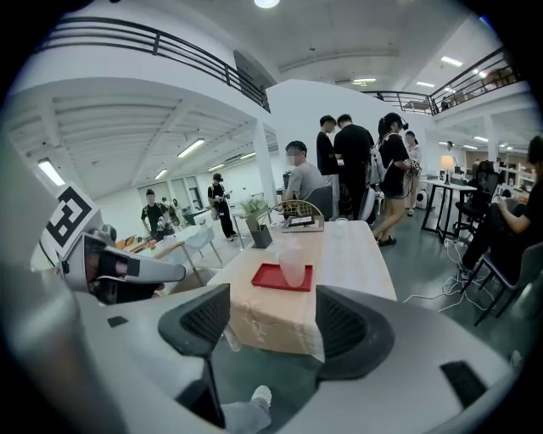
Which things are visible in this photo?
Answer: Visible are a table, a red tray, a translucent pale container, a potted plant, chairs, a lamp, several people, railings, ceiling lights and a gripper.
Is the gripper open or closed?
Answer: The gripper is open.
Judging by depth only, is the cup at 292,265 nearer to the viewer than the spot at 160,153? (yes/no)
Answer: Yes.
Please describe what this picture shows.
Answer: The picture shows a fisheye view of a large indoor workspace, with a gripper in front of a table that holds a red tray, a translucent pale container and a potted plant, while several people sit or stand in the background.
